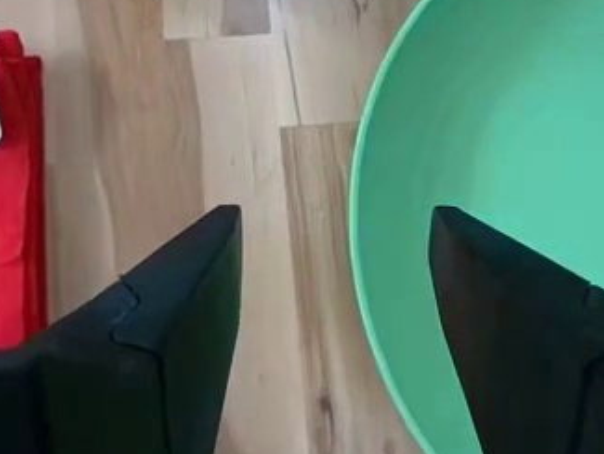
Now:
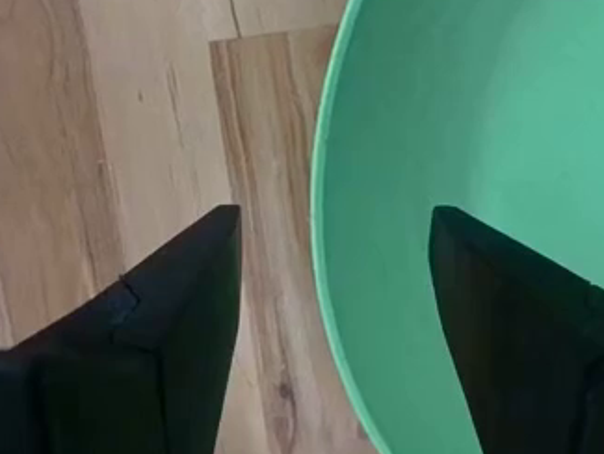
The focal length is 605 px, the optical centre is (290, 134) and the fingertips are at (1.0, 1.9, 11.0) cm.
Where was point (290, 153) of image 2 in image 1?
[333, 208]
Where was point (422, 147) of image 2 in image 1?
[427, 202]
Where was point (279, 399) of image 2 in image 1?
[320, 412]
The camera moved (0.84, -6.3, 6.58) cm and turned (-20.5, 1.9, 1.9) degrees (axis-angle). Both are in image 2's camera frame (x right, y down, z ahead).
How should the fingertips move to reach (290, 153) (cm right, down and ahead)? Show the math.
Match in image 1: (333, 208)
Lens distortion: small
With the camera's turn undone = (333, 208) rotated by (20.5, -1.9, -1.9) degrees = (312, -13)
Parallax in y = -13 - 153 = -166 px
Pixels from centre = -13 - 134 = -147 px
Depth = (focal length * move down - pixels from centre * move ahead) / parallax = (605 * (-6.3) - (-147) * 6.58) / (-166) = (-3811.5 - (-967.26)) / (-166) = -2844.24 / (-166) = 17.1 cm
Right of the camera = (x - centre x) * depth / focal length = (290 - 290) * 17.1 / 605 = 0.0 cm
Down from the camera = (y - centre y) * depth / focal length = (153 - 134) * 17.1 / 605 = 0.5 cm
Offset = (right, down, depth) - fingertips = (0.0, 0.5, 17.1) - (1.0, 1.9, 11.0) = (-1.0, -1.4, 6.1) cm
If I closed now, would that point be between the fingertips? no
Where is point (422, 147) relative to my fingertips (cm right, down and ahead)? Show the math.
Match in image 1: (427, 202)
Lens distortion: small
With the camera's turn undone = (427, 202) rotated by (20.5, -1.9, -1.9) degrees = (408, -22)
Parallax in y = -22 - 147 = -169 px
Pixels from centre = -22 - 134 = -156 px
Depth = (focal length * move down - pixels from centre * move ahead) / parallax = (605 * (-6.3) - (-156) * 6.58) / (-169) = (-3811.5 - (-1026.48)) / (-169) = -2785.02 / (-169) = 16.5 cm
Right of the camera = (x - centre x) * depth / focal length = (422 - 290) * 16.5 / 605 = 3.6 cm
Down from the camera = (y - centre y) * depth / focal length = (147 - 134) * 16.5 / 605 = 0.4 cm
Offset = (right, down, depth) - fingertips = (3.6, 0.4, 16.5) - (1.0, 1.9, 11.0) = (2.6, -1.5, 5.5) cm
If I closed now, would that point be between the fingertips? no
